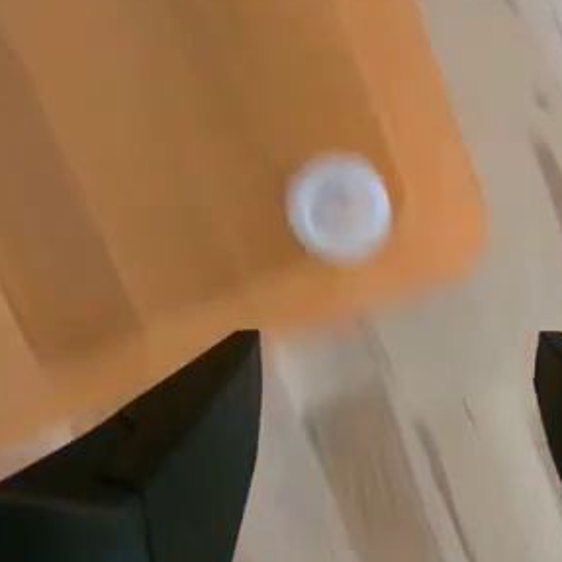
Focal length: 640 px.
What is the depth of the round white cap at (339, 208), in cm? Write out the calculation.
Physical span ≈ 3.2 cm
Edge pixels: (288, 208), (390, 208)
Apparent span = 390 - 288 = 102 px
Distance from the camera = focal length · physical span / apparent span = 640 · 3.2 / 102 = 20.1 cm
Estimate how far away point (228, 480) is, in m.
0.085
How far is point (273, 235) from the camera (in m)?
0.258
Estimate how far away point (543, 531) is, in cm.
28.4
